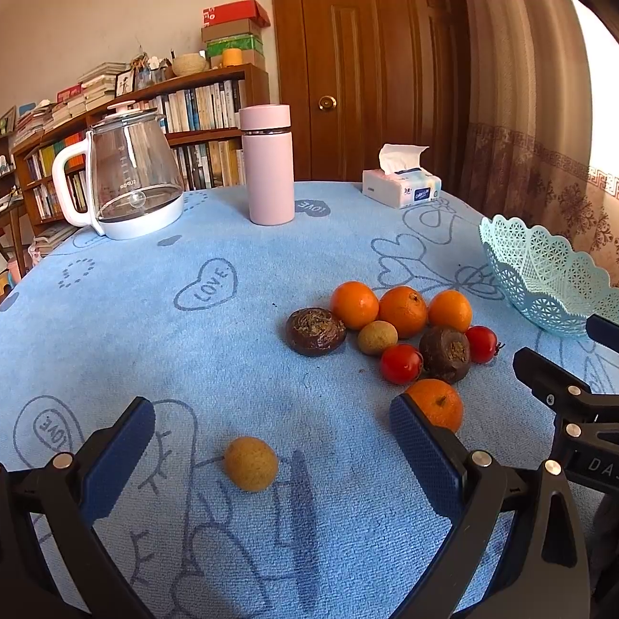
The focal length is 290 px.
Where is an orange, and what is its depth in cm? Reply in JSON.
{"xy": [403, 306], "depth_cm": 19.7}
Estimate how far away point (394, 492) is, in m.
0.122
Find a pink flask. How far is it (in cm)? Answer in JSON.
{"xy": [265, 125], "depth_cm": 29.9}
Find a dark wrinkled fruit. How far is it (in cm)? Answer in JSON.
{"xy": [315, 332], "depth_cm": 19.4}
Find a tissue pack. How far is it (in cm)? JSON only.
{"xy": [397, 190], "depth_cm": 41.0}
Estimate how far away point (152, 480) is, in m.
0.131
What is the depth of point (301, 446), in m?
0.150
